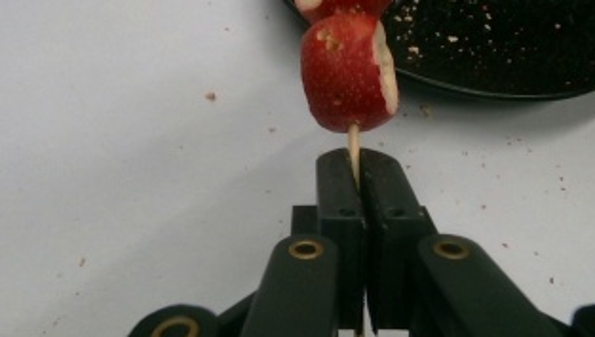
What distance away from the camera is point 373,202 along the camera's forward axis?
3.26 inches

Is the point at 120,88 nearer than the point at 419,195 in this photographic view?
No

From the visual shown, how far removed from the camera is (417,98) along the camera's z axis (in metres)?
0.193

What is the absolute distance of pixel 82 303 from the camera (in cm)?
13.1

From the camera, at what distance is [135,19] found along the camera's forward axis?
209 mm

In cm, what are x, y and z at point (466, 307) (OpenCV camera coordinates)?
(2.4, 1.9, 5.7)

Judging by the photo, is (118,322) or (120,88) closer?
(118,322)

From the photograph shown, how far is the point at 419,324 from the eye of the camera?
0.241 ft

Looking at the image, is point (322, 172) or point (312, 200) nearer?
point (322, 172)

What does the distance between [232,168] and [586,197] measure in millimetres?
147

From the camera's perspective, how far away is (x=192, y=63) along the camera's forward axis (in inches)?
7.64

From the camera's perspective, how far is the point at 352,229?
78 millimetres

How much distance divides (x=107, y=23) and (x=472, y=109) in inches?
7.20

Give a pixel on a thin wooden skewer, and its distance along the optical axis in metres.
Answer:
(354, 143), 0.098 metres

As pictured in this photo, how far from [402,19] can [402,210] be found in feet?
0.528

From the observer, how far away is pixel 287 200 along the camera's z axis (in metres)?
0.157

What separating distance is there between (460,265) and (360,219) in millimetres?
20

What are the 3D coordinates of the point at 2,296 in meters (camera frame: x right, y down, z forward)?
(-0.091, 0.039, 0.131)
